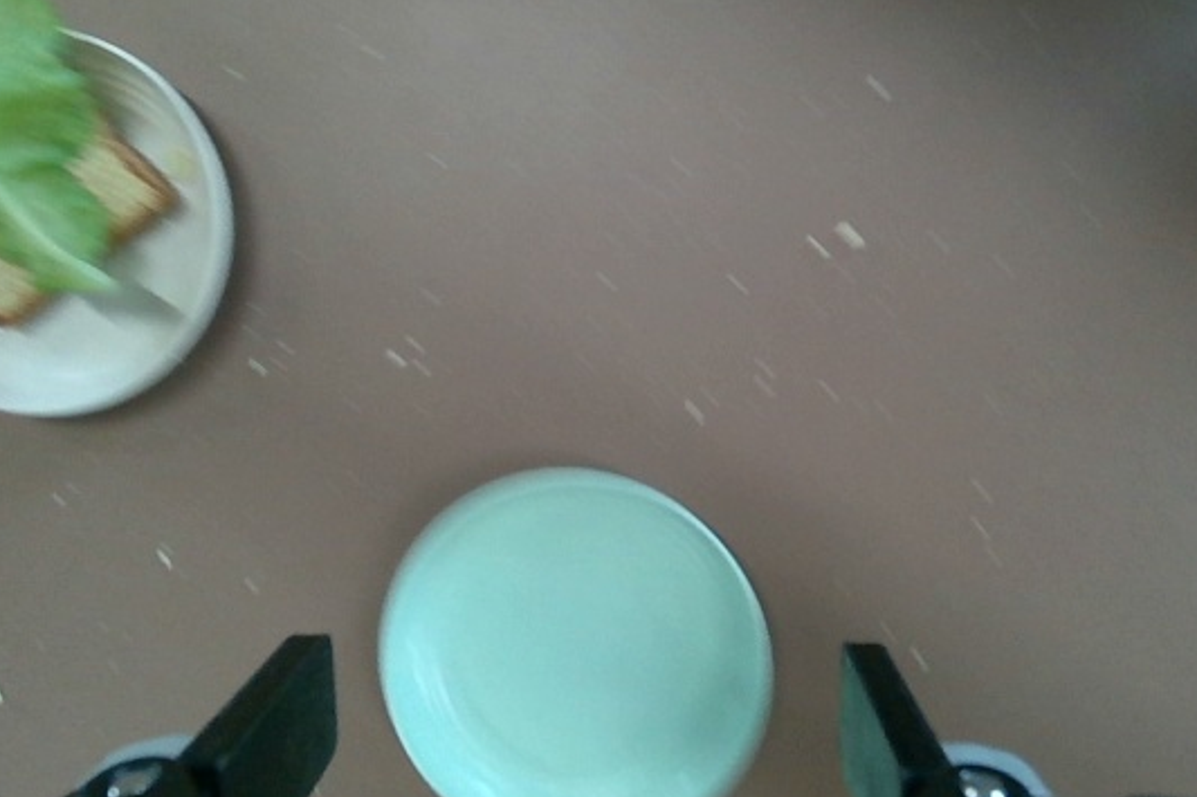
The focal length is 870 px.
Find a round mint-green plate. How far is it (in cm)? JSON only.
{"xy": [573, 649], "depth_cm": 46.4}
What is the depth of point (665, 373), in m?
0.46
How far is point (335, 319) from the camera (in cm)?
46.7
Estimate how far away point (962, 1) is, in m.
0.45
